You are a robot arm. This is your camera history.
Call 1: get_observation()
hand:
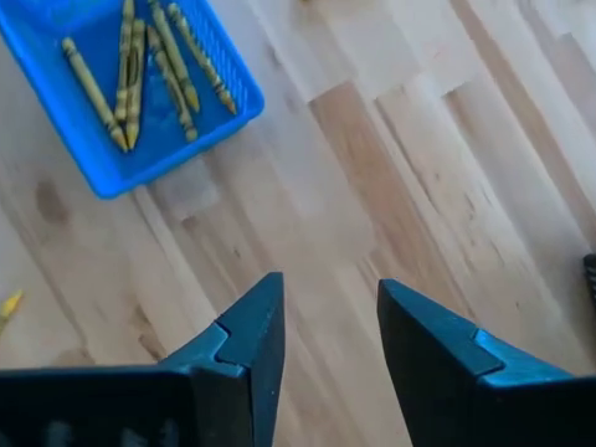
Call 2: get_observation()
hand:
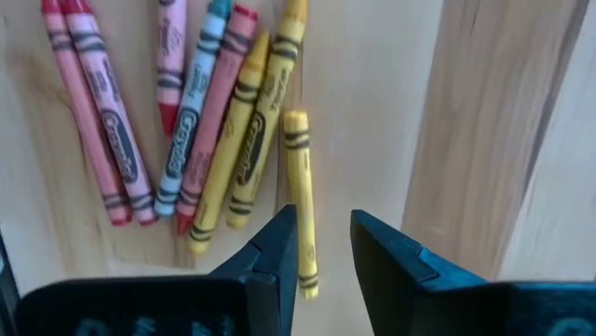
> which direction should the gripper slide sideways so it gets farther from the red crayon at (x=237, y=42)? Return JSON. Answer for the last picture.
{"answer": "right"}
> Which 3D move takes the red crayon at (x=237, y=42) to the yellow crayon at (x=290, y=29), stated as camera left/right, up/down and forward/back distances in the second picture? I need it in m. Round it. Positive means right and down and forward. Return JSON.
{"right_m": 0.02, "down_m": 0.00, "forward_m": 0.00}
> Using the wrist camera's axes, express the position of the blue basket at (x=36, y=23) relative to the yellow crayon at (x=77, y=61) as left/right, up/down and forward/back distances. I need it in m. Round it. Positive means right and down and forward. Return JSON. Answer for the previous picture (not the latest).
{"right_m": -0.02, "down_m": -0.02, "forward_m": -0.02}
